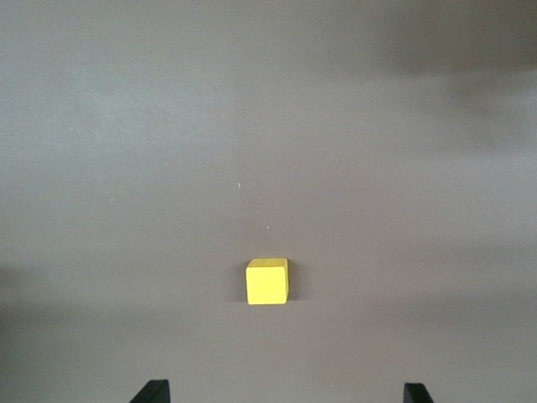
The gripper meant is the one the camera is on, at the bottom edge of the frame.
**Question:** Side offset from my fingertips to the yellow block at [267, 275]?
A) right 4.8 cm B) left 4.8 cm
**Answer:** B)

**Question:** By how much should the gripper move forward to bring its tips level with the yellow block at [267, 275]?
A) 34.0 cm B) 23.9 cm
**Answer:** A)

